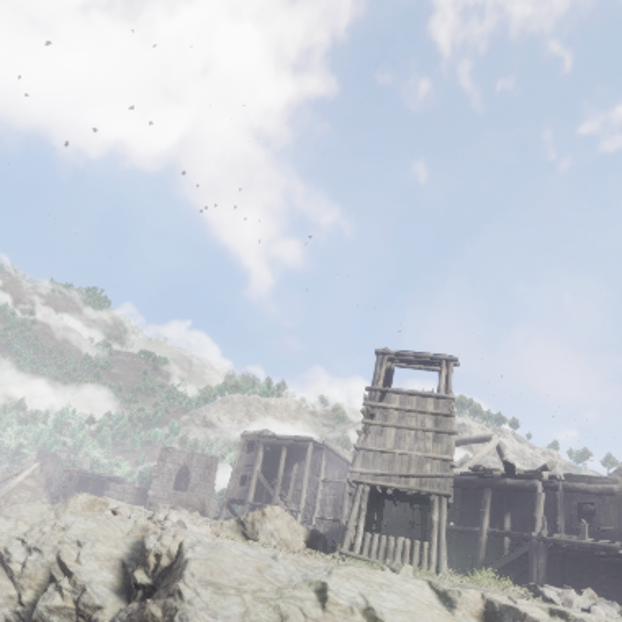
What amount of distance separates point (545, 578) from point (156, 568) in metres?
16.3

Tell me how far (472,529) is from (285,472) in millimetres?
21339

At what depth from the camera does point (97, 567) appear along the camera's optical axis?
12.5 m

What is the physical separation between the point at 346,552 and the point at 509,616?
713cm

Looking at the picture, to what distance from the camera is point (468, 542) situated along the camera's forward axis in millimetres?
24752

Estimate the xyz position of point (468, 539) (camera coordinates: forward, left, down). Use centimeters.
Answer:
(2483, -785, 1164)

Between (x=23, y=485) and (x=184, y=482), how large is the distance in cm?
2875

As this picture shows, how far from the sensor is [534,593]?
1485 centimetres

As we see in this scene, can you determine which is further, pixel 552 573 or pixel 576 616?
pixel 552 573

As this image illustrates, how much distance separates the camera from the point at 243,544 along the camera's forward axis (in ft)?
45.7

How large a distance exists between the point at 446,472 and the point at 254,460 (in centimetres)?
2540

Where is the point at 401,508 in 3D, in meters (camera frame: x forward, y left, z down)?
(28.15, -5.08, 11.38)

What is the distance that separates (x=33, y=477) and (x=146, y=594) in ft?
78.5

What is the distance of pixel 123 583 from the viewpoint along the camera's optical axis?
40.3 feet

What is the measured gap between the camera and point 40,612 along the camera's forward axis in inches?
455

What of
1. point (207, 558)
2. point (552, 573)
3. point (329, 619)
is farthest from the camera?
point (552, 573)

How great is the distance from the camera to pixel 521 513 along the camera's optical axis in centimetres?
2395

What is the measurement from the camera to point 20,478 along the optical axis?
29.4m

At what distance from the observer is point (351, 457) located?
42215mm

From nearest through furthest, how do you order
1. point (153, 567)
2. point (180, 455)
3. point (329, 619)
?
point (329, 619), point (153, 567), point (180, 455)

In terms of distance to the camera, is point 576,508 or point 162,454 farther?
point 162,454

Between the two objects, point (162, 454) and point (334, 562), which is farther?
point (162, 454)

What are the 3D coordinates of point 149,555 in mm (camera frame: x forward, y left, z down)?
(11939, 3932, 6085)
